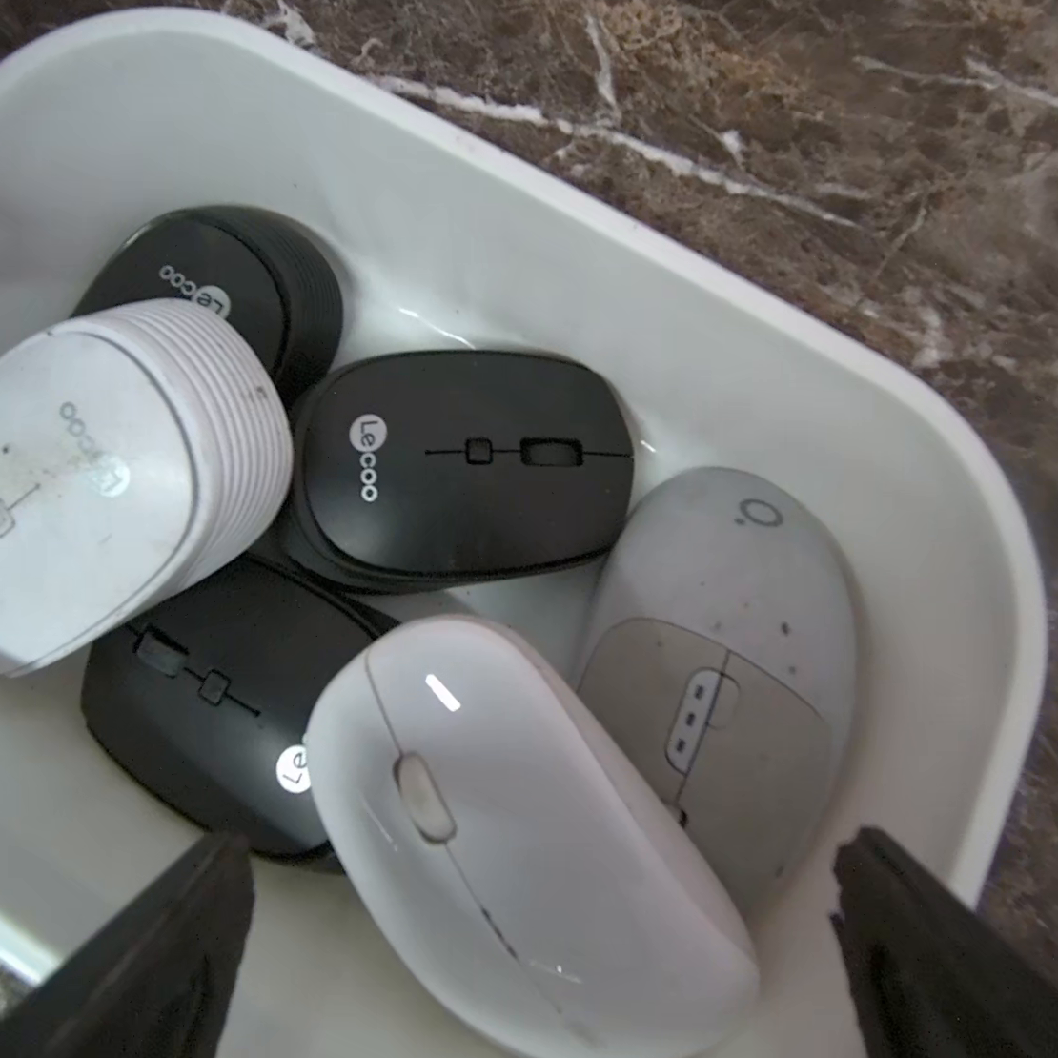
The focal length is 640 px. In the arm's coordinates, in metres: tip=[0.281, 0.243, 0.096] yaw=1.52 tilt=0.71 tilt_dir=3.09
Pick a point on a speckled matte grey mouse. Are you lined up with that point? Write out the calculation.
Speckled matte grey mouse: pixel (722, 625)
Where the gripper would land if lowered vertically: (536, 838)
Error right in the picture: about 0.041 m
Error up in the picture: about 0.038 m
Picture right, in the arm's axes = (cos(yaw), sin(yaw)) = (cos(1.52), sin(1.52)) = (0.051, 0.999)
Picture up, in the arm's axes = (-sin(yaw), cos(yaw)) = (-0.999, 0.051)
Move = error right * picture right + error up * picture up = 0.041 * (0.051, 0.999) + 0.038 * (-0.999, 0.051) = (-0.036, 0.043) m
Target = tip + move = (0.281, 0.243) + (-0.036, 0.043) = (0.245, 0.286) m
Distance to move = sqrt((-0.036)^2 + 0.043^2) = 0.056 m
Lined up (within 0.02 m)? 0.056 >= 0.02, so no
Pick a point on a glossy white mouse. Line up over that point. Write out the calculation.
Glossy white mouse: pixel (494, 825)
Where the gripper would land if lowered vertically: (536, 838)
Error right in the picture: about -0.008 m
Error up in the picture: about 0.003 m
Picture right, in the arm's axes = (cos(yaw), sin(yaw)) = (cos(1.52), sin(1.52)) = (0.051, 0.999)
Picture up, in the arm's axes = (-sin(yaw), cos(yaw)) = (-0.999, 0.051)
Move = error right * picture right + error up * picture up = -0.008 * (0.051, 0.999) + 0.003 * (-0.999, 0.051) = (-0.003, -0.008) m
Target = tip + move = (0.281, 0.243) + (-0.003, -0.008) = (0.278, 0.235) m
Distance to move = sqrt((-0.003)^2 + (-0.008)^2) = 0.009 m
Lined up before the move (within 0.02 m)? 0.009 < 0.02, so yes
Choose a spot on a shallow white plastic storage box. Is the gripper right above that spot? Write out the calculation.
Shallow white plastic storage box: pixel (179, 101)
Where the gripper would land if lowered vertically: (536, 838)
Error right in the picture: about -0.092 m
Error up in the picture: about 0.157 m
Picture right, in the arm's axes = (cos(yaw), sin(yaw)) = (cos(1.52), sin(1.52)) = (0.051, 0.999)
Picture up, in the arm's axes = (-sin(yaw), cos(yaw)) = (-0.999, 0.051)
Move = error right * picture right + error up * picture up = -0.092 * (0.051, 0.999) + 0.157 * (-0.999, 0.051) = (-0.162, -0.084) m
Target = tip + move = (0.281, 0.243) + (-0.162, -0.084) = (0.119, 0.159) m
Distance to move = sqrt((-0.162)^2 + (-0.084)^2) = 0.182 m
Lined up (within 0.02 m)? 0.182 >= 0.02, so no
